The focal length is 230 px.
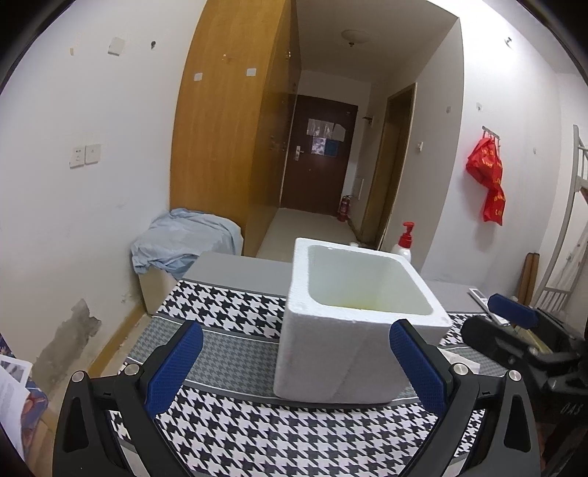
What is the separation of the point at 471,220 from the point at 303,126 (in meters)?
3.045

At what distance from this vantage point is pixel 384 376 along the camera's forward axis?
0.734 feet

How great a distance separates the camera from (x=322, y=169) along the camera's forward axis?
365.0cm

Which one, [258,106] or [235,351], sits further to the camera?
[258,106]

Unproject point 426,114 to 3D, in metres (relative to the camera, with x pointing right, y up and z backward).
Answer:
(1.111, 1.201, -1.411)

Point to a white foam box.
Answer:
(353, 323)

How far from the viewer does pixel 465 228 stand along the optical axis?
1281 mm

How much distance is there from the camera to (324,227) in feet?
10.990

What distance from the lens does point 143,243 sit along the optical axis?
3.394ft

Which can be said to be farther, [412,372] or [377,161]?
[377,161]

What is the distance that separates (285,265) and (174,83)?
1391mm

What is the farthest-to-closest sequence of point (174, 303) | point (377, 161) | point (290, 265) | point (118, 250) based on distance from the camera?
point (377, 161) > point (118, 250) > point (290, 265) > point (174, 303)

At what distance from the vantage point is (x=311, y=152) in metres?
3.525

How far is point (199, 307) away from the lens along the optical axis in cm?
39.2

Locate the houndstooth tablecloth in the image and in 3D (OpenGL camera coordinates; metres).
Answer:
[235, 352], at (-0.093, -0.150, -0.319)

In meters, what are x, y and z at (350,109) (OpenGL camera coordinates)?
(0.923, 2.464, -3.161)

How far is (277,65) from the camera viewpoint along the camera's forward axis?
4.016ft

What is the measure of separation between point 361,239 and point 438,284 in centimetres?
244.1

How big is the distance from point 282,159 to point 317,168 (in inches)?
30.78
